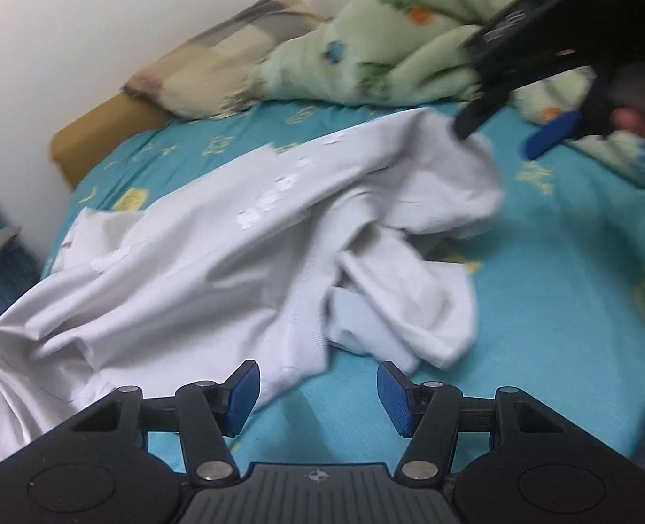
[INFO] the spot at pixel column 247, row 98 depth: 87.7 centimetres
[INFO] the spot at pixel column 84, row 125 depth: 89.7 centimetres
[INFO] depth diff the spot at pixel column 291, row 15 - the spot at pixel column 595, row 238: 73.0 centimetres
[INFO] nearest pick (the spot at pixel column 221, row 138, the spot at pixel column 315, row 338): the spot at pixel column 315, row 338
